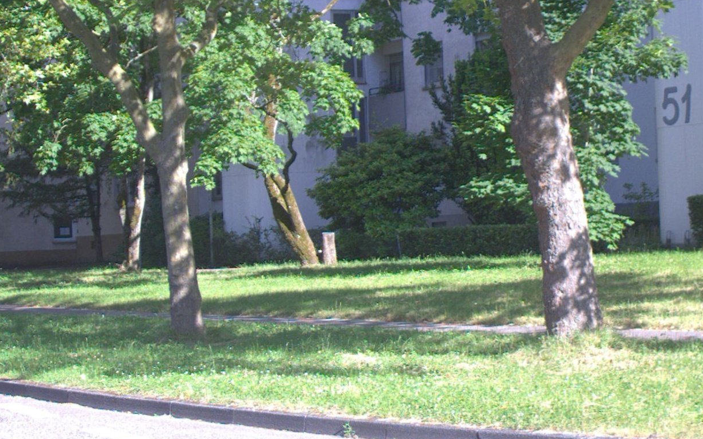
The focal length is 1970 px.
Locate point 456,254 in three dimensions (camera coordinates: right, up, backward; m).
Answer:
(2.30, -0.76, -43.19)

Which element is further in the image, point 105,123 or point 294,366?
point 105,123

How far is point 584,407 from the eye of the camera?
48.1 ft

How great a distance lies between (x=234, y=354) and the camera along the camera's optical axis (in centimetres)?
2213

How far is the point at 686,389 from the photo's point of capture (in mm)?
15853

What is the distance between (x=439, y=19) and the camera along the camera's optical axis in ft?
197

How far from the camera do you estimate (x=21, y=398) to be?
63.5 feet

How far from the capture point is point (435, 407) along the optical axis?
15.4m

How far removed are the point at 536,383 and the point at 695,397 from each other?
6.55 feet

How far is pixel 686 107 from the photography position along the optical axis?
44.2 meters

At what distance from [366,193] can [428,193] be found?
7.19 ft

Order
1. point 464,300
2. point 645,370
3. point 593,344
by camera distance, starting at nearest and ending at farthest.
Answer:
point 645,370 → point 593,344 → point 464,300

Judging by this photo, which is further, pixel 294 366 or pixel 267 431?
pixel 294 366

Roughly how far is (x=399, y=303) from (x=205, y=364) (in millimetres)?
11809

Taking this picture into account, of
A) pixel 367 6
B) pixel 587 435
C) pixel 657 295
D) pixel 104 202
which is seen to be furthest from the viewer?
pixel 104 202

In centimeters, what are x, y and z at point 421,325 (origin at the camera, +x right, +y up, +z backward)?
(95, -142, -2656)

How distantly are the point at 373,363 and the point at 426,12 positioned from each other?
135 ft

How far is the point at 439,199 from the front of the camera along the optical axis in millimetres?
53100

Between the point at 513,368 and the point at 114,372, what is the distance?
159 inches

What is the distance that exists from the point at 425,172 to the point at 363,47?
12.8ft

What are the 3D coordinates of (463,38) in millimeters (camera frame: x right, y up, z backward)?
(3343, 5369, -58868)

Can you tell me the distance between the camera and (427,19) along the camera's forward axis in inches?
2385

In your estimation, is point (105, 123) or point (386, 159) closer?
point (105, 123)
